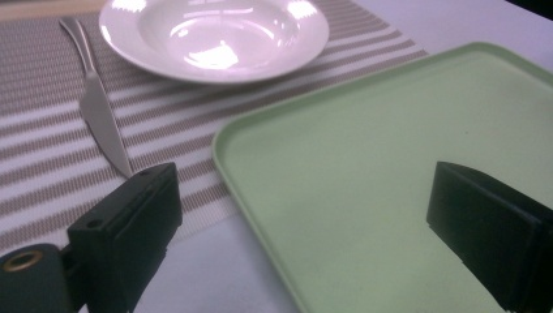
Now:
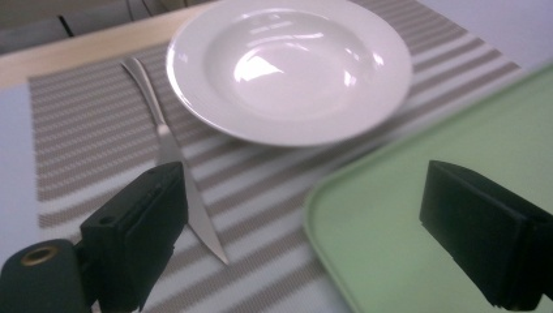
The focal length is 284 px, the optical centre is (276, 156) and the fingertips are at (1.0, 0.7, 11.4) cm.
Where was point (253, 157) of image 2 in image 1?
[178, 103]
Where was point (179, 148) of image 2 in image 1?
[105, 91]
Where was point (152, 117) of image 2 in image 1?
[82, 66]
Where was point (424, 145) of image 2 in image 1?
[337, 102]
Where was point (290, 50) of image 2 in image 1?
[223, 22]
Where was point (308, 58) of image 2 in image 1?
[240, 28]
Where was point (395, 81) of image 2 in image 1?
[312, 43]
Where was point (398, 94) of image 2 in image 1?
[312, 51]
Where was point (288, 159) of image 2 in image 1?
[211, 106]
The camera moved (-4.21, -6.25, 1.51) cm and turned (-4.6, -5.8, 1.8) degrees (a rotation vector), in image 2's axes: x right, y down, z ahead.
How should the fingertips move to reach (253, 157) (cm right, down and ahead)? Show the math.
Match in image 1: (178, 103)
Lens distortion: small
Corrected for the turn = (178, 103) rotated by (4.6, 5.8, -1.8) degrees = (206, 84)
Shift in y = 84 - 157 = -73 px
Pixels from centre = 84 - 156 = -72 px
Depth = (focal length × move down - pixels from centre × move ahead) / shift = (284 × (-6.25) - (-72) × 1.51) / (-73) = (-1775 - (-108.72)) / (-73) = -1666.28 / (-73) = 22.8 cm
Right of the camera = (x - centre x) × depth / focal length = (253 - 276) × 22.8 / 284 = -1.8 cm
Down from the camera = (y - centre y) × depth / focal length = (157 - 156) × 22.8 / 284 = 0.1 cm
Offset = (right, down, depth) - fingertips = (-1.8, 0.1, 22.8) - (1.0, 0.7, 11.4) = (-2.8, -0.6, 11.4) cm
Between the fingers? no
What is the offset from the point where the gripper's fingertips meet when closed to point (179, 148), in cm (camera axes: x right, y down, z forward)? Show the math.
Match in image 1: (105, 91)
Lens distortion: small
Corrected for the turn = (105, 91) rotated by (4.6, 5.8, -1.8) degrees = (137, 76)
Shift in y = 76 - 148 = -72 px
Pixels from centre = 76 - 156 = -80 px
Depth = (focal length × move down - pixels from centre × move ahead) / shift = (284 × (-6.25) - (-80) × 1.51) / (-72) = (-1775 - (-120.8)) / (-72) = -1654.2 / (-72) = 23.0 cm
Right of the camera = (x - centre x) × depth / focal length = (179 - 276) × 23.0 / 284 = -7.9 cm
Down from the camera = (y - centre y) × depth / focal length = (148 - 156) × 23.0 / 284 = -0.6 cm
Offset = (right, down, depth) - fingertips = (-7.9, -0.6, 23.0) - (1.0, 0.7, 11.4) = (-8.9, -1.3, 11.6) cm
Between the fingers? no
